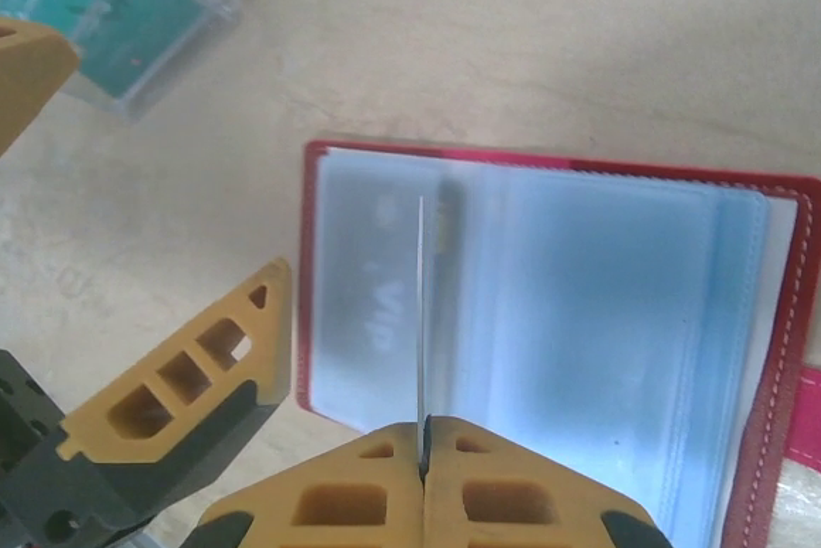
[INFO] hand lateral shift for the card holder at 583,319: 41 mm right
